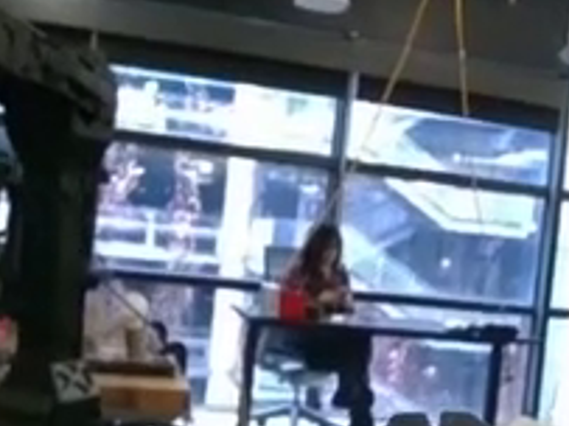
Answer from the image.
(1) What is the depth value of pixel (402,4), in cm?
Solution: Approximately 474.3 centimetres.
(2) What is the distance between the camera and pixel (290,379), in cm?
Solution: Approximately 428.8 centimetres.
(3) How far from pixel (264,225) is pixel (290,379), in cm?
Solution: Approximately 81.7 centimetres.
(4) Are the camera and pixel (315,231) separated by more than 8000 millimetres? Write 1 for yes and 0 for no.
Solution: 0
